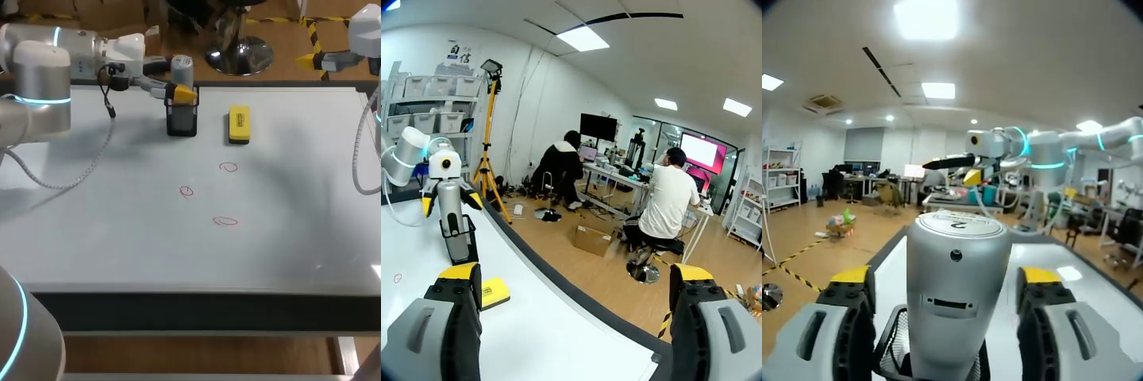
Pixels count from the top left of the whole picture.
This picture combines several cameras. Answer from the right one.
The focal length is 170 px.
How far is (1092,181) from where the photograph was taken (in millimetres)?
3398

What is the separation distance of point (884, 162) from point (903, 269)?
5.044m

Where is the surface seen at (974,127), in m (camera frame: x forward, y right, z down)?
(4.776, 0.657, -1.868)

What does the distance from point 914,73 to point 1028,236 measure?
2.782 metres

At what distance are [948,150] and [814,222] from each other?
12.879 feet

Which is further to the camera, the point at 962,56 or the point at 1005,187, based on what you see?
the point at 1005,187

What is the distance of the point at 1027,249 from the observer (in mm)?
510

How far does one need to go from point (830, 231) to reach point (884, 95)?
9.312 feet

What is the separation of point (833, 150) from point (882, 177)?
2054mm

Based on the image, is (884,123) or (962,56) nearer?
(962,56)

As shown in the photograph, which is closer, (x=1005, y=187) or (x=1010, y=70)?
(x=1010, y=70)

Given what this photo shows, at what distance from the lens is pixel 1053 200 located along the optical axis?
2202 mm

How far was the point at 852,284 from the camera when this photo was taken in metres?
0.066

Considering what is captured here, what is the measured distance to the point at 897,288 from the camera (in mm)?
270

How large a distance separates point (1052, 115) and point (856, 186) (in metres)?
5.683

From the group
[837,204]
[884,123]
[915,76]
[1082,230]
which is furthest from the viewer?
[884,123]

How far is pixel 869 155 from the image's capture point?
481.4cm

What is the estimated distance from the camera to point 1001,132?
1.424 feet

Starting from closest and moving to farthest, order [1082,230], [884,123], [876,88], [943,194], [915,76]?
[943,194]
[915,76]
[876,88]
[1082,230]
[884,123]

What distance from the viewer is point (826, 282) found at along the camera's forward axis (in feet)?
3.385

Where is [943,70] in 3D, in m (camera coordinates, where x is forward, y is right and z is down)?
(2.129, -0.129, -1.875)

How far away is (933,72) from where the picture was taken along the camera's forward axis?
86.87 inches

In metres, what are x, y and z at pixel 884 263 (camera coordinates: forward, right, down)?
(0.348, -0.162, 0.173)
